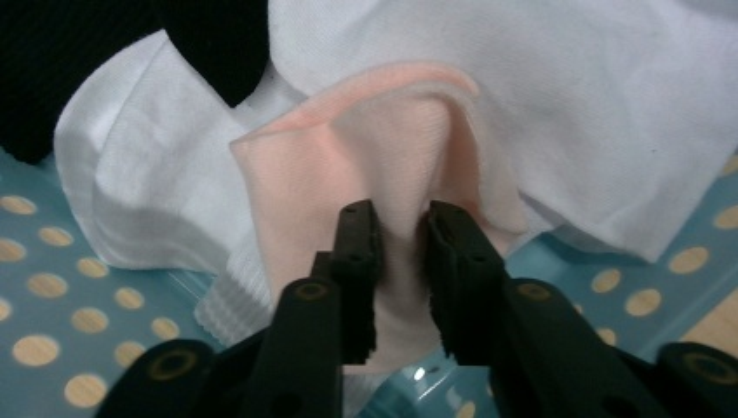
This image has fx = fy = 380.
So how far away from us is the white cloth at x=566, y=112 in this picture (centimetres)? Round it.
Its depth is about 10 cm.

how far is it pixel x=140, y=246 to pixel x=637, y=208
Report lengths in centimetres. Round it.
Around 15 cm, point to point.

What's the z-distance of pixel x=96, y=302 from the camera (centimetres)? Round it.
11 cm from the camera.

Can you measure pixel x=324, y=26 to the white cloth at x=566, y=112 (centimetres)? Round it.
The distance is about 7 cm.

